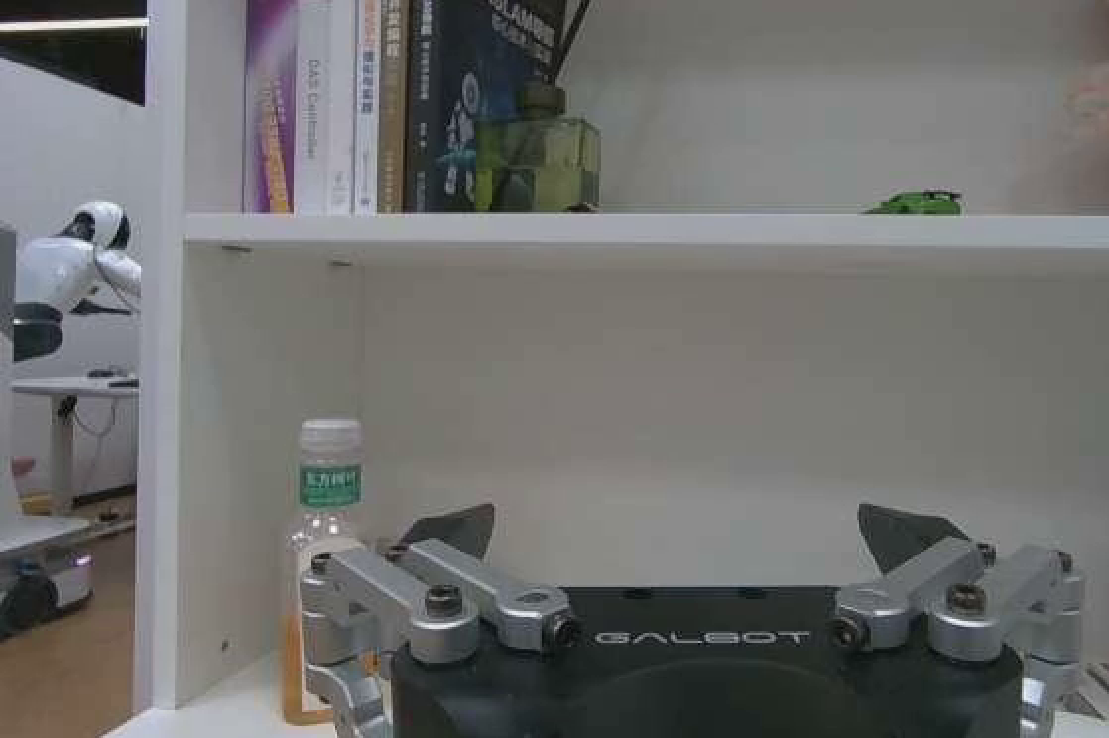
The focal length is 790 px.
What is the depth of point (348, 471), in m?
0.54
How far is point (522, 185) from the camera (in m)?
0.61
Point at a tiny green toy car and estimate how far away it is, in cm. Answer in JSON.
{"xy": [933, 199], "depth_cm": 49.4}
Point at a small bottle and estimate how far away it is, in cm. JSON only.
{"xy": [540, 155], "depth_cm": 60.1}
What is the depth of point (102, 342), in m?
3.88
